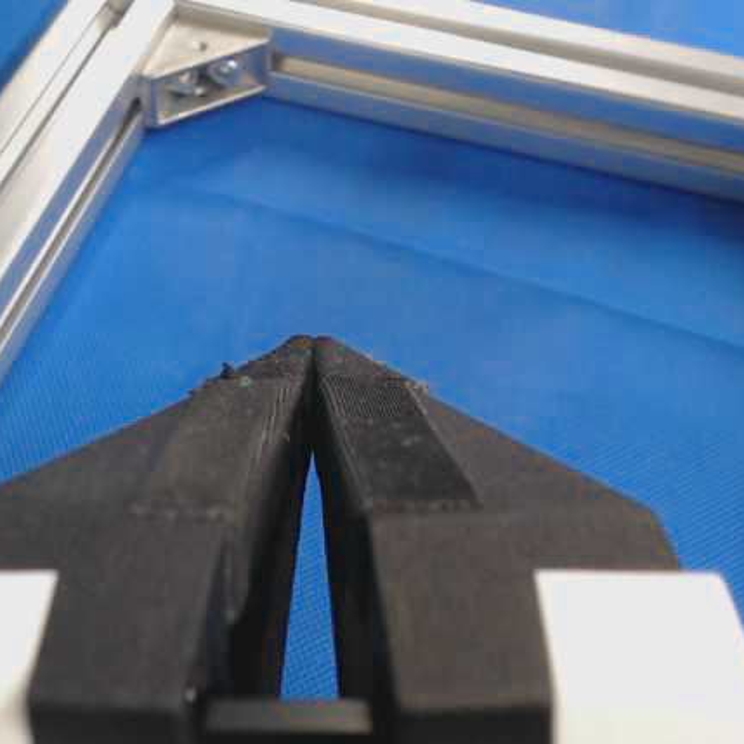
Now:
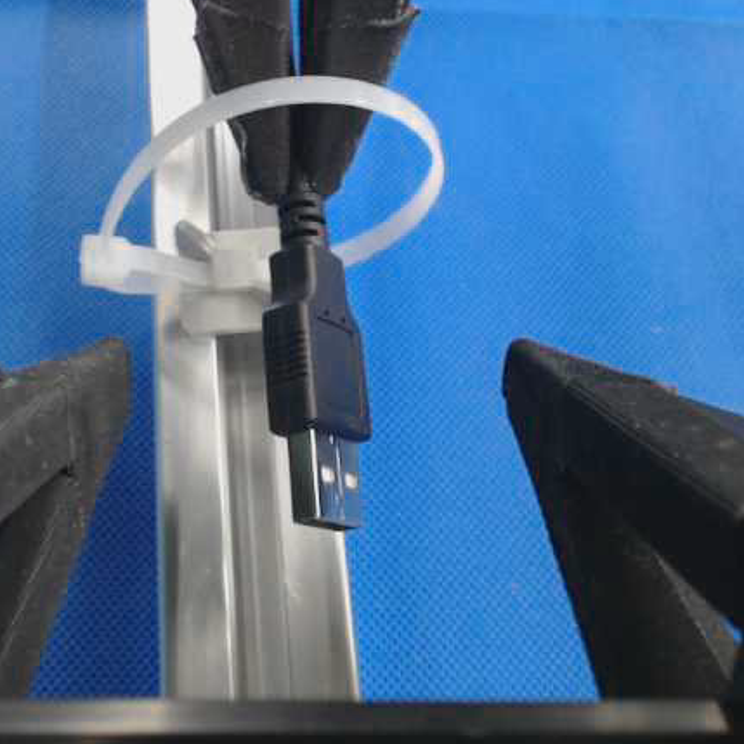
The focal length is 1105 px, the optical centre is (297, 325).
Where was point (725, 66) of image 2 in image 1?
out of view
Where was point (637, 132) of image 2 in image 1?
out of view
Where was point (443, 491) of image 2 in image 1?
out of view
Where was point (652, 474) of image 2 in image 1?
on the gripper
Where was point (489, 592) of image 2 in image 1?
out of view
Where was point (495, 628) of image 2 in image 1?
out of view
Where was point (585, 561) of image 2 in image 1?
on the gripper
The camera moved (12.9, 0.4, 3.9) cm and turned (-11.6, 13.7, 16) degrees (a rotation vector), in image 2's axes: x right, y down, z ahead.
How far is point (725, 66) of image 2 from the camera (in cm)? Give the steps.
Match in image 1: out of view, so can't triangulate
Depth by eye ≈ 27.0 cm
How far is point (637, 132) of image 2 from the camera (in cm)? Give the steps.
Match in image 1: out of view, so can't triangulate
Depth by eye ≈ 25.6 cm
